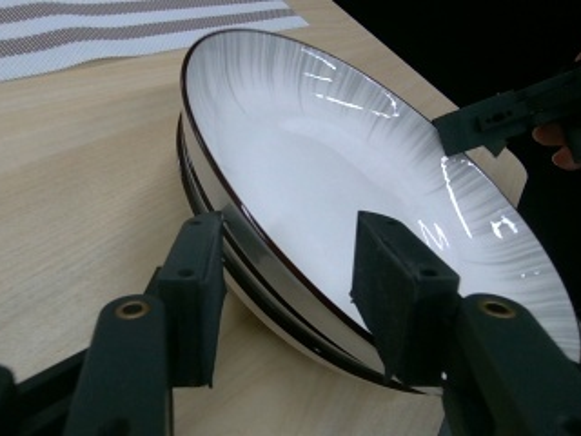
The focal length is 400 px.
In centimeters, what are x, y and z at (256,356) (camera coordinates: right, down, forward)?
(-1.3, 5.4, 15.1)

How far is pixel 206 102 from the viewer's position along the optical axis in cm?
17.8

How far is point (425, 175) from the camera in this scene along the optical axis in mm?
246

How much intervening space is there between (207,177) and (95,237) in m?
0.054

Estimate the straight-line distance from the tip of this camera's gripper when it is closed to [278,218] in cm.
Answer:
7.0

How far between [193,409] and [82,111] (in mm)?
140

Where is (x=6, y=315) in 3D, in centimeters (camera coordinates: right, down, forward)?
(-9.0, 3.1, 11.7)

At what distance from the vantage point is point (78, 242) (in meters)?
0.142

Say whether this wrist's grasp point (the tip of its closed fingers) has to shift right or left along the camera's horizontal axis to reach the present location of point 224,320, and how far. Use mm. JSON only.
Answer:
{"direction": "left", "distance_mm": 27}

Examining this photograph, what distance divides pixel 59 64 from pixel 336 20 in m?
0.293

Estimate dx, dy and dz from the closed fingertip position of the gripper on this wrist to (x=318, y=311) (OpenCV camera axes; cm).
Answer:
(0.8, 2.1, 0.7)

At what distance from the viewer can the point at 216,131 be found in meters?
0.183

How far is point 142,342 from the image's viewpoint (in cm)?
5.9

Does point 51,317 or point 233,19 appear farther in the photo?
point 233,19

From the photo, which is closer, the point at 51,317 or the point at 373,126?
the point at 51,317

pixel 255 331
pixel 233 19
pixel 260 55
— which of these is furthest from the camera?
pixel 233 19

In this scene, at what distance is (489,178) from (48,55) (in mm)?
249

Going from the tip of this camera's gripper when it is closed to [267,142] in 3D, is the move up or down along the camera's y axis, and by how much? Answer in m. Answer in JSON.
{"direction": "up", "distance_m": 0.047}

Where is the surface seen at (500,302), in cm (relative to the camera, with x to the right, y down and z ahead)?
(3.7, 1.5, 7.3)

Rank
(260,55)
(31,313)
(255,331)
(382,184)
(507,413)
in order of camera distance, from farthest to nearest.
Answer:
1. (382,184)
2. (260,55)
3. (255,331)
4. (31,313)
5. (507,413)

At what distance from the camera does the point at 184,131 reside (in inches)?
5.61

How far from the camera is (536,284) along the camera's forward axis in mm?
203

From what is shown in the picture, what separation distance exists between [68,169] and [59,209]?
2.1 cm

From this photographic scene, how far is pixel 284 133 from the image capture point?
0.711ft

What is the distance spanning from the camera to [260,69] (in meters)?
0.210

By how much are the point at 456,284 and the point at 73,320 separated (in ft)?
0.385

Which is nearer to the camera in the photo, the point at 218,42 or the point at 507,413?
the point at 507,413
